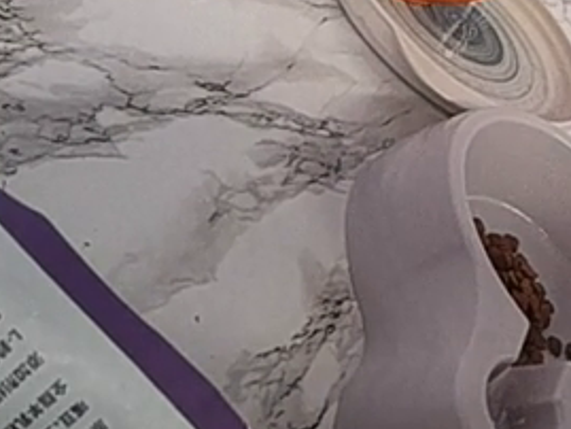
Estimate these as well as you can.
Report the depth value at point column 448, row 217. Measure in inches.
10.1

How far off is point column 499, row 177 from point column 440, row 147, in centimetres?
6.5

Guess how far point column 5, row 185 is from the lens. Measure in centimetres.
23.4

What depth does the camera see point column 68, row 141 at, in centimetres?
25.6

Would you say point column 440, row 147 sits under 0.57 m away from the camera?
yes

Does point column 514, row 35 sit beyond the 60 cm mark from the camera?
no

